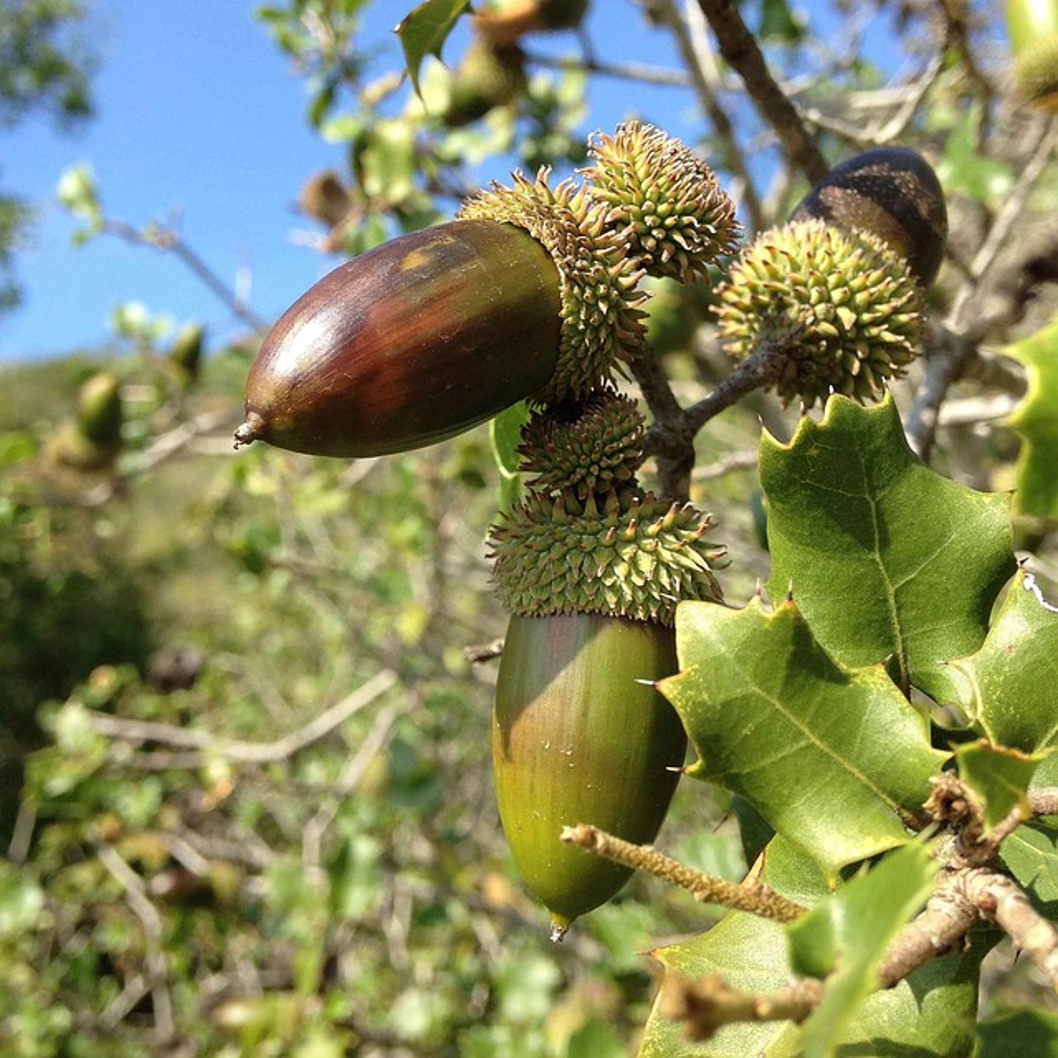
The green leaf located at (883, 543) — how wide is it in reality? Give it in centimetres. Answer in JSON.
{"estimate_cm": 2.2}
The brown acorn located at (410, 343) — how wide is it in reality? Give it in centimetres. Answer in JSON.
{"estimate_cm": 1.6}
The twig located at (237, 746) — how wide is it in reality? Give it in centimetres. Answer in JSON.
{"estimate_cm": 0.5}
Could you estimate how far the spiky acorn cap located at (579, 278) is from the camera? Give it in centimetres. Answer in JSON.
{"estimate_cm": 12.0}
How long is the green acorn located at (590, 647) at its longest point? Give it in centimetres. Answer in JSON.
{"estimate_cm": 4.5}
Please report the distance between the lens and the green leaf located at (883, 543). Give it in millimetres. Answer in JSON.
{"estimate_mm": 112}
